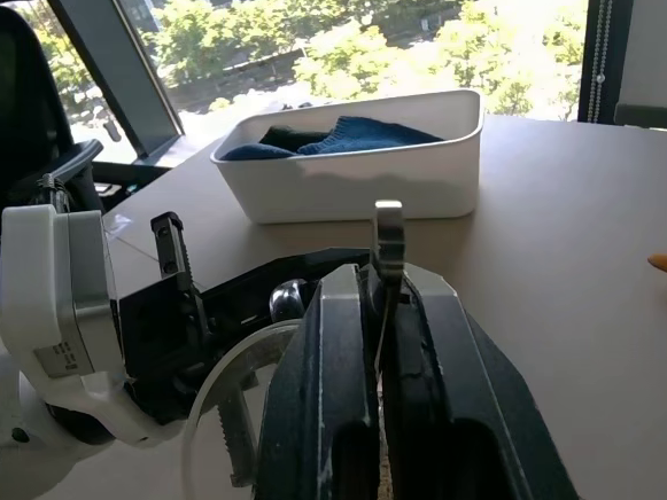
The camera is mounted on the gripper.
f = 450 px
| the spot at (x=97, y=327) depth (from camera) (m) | 0.130 |
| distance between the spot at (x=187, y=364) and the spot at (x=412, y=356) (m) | 0.129 |
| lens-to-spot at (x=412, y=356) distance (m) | 0.067 |
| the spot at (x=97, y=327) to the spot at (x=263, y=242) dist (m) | 0.360 |
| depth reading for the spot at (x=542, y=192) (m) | 0.427 |
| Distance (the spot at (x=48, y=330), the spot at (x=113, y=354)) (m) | 0.024 |
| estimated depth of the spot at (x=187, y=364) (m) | 0.173 |
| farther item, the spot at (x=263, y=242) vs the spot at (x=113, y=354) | spot at (x=263, y=242) |
